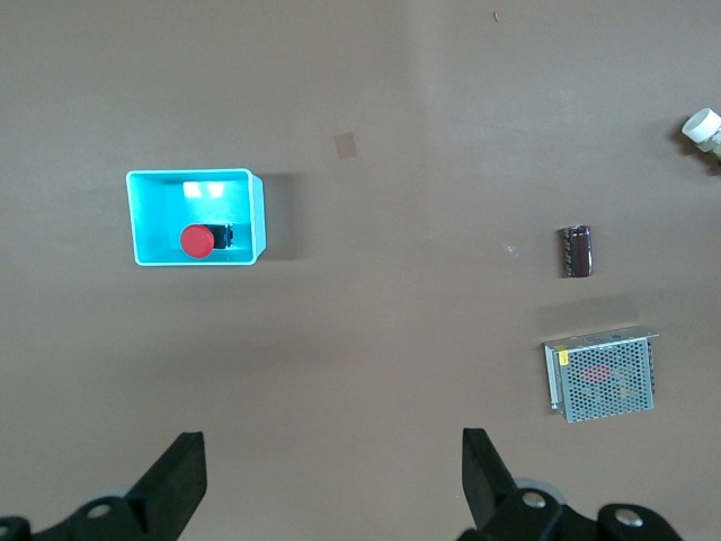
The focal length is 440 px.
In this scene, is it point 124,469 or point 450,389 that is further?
point 124,469

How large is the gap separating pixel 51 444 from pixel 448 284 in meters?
0.62

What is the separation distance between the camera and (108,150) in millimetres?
555

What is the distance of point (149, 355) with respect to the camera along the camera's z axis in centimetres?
60.3

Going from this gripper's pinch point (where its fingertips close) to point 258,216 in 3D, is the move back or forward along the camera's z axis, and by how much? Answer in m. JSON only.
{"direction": "forward", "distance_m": 0.360}

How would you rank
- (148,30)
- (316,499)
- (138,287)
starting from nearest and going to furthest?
(148,30) → (138,287) → (316,499)

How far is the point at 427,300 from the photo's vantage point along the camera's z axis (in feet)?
1.88

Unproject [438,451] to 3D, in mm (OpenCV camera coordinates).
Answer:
(105, 247, 610)

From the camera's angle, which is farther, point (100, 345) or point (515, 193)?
point (100, 345)

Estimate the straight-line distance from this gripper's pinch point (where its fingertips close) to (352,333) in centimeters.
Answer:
42.1

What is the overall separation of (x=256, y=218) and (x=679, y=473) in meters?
0.67

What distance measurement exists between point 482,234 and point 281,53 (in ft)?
1.09

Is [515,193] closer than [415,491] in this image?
Yes

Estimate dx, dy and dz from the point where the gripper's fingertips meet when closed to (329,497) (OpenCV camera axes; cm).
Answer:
(-4.0, 26.1, 46.7)

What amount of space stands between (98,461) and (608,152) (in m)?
0.82

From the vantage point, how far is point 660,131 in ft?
1.71

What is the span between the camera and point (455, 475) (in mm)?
616

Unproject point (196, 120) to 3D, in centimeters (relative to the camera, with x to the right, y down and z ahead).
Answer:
(-20.9, -19.4, 54.3)

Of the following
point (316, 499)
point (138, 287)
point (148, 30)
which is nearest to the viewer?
point (148, 30)

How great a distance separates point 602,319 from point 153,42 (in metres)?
0.66

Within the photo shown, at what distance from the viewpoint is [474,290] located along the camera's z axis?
0.57 meters

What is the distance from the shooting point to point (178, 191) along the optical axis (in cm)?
56.1

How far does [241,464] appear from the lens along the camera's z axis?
2.059ft

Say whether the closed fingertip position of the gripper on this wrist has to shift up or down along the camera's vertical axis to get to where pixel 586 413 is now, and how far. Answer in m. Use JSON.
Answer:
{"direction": "down", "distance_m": 0.112}

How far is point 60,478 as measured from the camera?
2.114ft

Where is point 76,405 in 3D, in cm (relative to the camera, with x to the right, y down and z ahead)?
(-41.4, 18.7, 62.2)

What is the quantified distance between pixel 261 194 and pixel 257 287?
12.3cm
